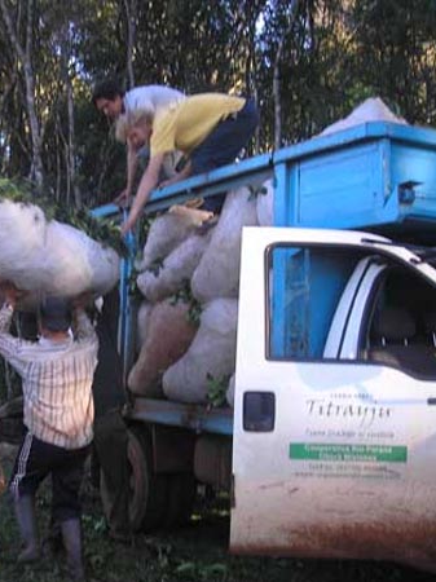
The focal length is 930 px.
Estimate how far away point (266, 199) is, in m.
5.305
